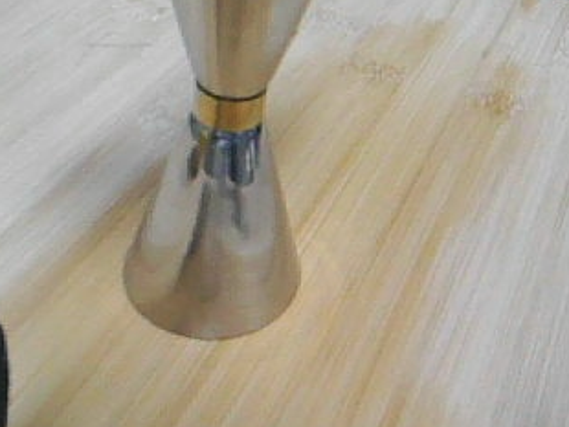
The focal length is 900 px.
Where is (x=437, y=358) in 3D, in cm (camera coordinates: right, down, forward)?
(3.6, 3.3, 21.2)

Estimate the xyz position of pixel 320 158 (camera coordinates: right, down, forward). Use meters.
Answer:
(0.010, -0.016, 0.260)

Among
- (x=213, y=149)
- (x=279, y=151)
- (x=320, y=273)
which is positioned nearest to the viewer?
(x=213, y=149)

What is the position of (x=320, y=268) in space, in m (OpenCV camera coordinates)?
(0.009, 0.014, 0.228)

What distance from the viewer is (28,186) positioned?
23.8 cm

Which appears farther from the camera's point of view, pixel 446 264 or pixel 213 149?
pixel 446 264

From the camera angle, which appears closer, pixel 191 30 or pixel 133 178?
pixel 191 30

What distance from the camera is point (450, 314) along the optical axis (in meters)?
0.22

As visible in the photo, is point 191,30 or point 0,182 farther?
point 0,182

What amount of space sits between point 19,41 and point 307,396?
0.500 ft

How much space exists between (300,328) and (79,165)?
77mm

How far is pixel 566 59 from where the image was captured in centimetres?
31.4

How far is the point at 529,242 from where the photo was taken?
0.798 ft

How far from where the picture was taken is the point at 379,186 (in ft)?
0.83

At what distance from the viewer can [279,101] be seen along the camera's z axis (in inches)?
10.93

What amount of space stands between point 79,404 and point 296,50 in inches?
5.83

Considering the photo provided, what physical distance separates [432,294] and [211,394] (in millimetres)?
62

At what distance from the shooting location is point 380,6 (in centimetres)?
32.7

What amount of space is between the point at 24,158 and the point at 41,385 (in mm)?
74

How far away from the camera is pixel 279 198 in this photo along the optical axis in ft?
0.69

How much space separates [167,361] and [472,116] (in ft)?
0.43

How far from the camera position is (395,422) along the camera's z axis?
199 millimetres

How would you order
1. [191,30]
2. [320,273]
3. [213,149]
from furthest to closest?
[320,273] → [213,149] → [191,30]
